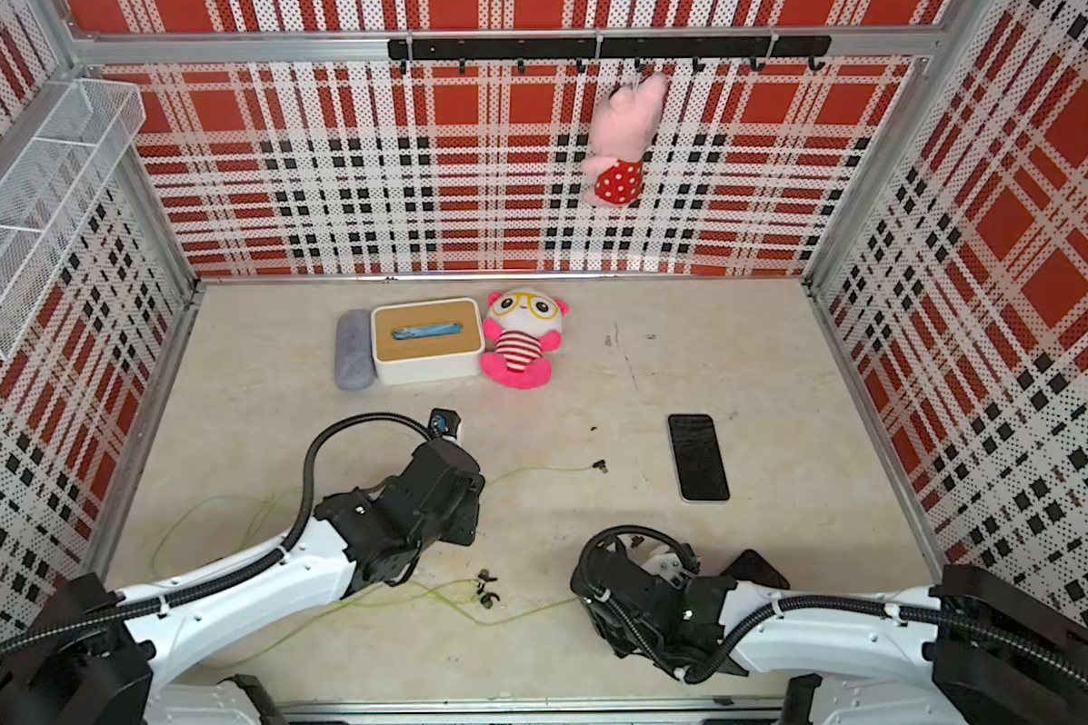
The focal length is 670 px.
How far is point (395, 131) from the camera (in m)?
1.047
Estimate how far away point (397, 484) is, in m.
0.641
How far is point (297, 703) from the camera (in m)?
0.804
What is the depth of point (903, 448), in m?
1.045
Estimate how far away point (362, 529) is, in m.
0.590
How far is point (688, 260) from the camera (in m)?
1.269
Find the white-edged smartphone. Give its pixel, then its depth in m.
(686, 431), 0.994 m
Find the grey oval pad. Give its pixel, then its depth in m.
(355, 369), 1.070 m
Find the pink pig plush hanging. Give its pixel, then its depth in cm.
(624, 119), 92.7 cm
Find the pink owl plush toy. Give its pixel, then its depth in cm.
(524, 325), 108.1 cm
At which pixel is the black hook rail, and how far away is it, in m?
(456, 50), 0.901 m
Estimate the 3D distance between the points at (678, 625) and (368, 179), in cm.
82.6
